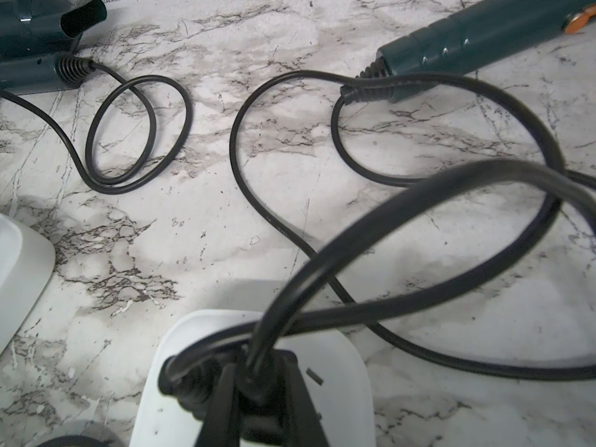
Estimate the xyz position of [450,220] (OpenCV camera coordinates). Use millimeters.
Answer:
(80, -2, 172)

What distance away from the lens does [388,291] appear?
162 mm

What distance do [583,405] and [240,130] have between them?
224 mm

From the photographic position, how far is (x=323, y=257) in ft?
0.223

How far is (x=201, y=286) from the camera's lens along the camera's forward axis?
17.9 cm

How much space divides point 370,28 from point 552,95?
0.424 feet

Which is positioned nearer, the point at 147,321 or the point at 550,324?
the point at 550,324

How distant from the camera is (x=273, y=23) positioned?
27.1 centimetres

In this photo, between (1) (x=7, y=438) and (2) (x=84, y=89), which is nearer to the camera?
(1) (x=7, y=438)

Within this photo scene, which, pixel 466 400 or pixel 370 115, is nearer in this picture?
pixel 466 400

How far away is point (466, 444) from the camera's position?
133 millimetres

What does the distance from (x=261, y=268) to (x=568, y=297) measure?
0.473ft

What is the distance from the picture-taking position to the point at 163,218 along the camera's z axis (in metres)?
0.204

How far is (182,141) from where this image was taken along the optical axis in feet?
0.744

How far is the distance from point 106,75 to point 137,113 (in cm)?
7.9

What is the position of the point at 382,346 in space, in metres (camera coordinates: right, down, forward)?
(0.040, 0.055, 0.152)

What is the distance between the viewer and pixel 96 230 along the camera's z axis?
20.9 centimetres
